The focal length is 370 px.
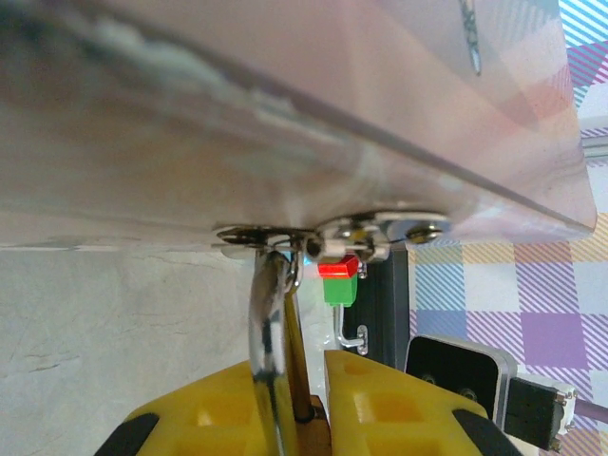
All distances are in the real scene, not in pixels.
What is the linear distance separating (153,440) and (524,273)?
746 millimetres

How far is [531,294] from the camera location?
2.135 feet

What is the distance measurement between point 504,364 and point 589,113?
64.4cm

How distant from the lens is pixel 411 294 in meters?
0.721

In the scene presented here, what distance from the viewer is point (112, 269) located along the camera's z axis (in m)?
0.156

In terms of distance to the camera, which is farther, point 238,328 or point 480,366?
point 238,328

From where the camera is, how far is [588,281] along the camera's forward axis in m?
0.626

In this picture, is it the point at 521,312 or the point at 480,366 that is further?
the point at 521,312

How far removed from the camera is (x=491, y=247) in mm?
694

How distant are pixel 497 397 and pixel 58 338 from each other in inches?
6.75

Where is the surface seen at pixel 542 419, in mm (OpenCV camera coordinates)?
(97, 76, 147)

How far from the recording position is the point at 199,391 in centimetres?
7.0

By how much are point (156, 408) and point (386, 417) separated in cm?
4.1

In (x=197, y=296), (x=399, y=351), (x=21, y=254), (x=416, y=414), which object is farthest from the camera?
(x=399, y=351)

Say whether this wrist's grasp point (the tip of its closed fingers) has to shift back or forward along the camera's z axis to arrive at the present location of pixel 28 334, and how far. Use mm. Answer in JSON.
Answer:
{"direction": "forward", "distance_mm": 30}

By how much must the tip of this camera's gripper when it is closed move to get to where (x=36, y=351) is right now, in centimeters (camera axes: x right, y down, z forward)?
(-8.9, 0.6, 3.2)

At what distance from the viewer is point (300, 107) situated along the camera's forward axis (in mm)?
38

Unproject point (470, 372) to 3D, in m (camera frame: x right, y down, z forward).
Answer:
(0.075, 0.063, 0.162)

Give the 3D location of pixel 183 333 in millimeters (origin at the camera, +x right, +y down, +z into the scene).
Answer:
(-60, 55, 196)

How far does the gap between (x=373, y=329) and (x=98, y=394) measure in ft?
1.206

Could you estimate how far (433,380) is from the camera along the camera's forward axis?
0.571 ft

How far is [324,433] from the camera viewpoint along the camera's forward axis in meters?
0.073

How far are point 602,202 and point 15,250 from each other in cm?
82.7

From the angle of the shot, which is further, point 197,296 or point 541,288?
point 541,288

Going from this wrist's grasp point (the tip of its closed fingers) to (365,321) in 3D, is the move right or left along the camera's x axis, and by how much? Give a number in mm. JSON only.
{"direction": "right", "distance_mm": 83}

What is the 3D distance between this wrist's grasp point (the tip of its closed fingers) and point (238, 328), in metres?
0.163

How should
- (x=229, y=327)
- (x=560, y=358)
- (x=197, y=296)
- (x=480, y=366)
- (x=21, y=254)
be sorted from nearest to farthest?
(x=21, y=254) → (x=480, y=366) → (x=197, y=296) → (x=229, y=327) → (x=560, y=358)
